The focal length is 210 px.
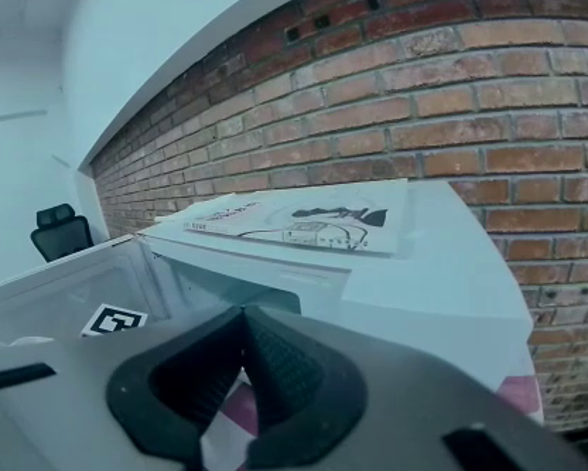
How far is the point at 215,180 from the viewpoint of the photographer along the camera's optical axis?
2.213 feet

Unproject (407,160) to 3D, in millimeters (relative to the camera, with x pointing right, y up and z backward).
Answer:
(237, 144, -407)

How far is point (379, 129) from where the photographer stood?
0.404 metres

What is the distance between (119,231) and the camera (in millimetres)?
1492

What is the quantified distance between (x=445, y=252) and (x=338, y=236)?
7.1 centimetres

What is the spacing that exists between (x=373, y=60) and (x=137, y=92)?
761mm

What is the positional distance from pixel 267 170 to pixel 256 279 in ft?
1.433

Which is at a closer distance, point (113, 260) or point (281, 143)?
point (113, 260)

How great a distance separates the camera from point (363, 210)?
19.0cm

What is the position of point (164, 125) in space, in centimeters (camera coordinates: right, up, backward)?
(-52.6, 45.3, -69.9)

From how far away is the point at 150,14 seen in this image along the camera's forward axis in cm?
35.1

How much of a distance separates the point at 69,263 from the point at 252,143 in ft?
1.667

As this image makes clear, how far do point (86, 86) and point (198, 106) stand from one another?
107.7 cm

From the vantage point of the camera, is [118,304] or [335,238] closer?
[335,238]

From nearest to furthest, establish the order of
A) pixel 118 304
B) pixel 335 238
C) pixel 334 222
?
1. pixel 335 238
2. pixel 334 222
3. pixel 118 304

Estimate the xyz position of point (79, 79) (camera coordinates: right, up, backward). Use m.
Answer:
(-1.459, 1.063, -0.768)

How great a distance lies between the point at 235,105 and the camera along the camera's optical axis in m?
0.522

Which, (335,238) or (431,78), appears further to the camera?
(431,78)

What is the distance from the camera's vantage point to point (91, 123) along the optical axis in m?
0.831

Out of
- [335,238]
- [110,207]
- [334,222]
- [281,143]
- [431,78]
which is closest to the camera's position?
[335,238]

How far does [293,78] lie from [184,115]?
17.85 inches

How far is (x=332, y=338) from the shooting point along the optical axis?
0.274ft

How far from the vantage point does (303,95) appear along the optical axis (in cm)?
43.7
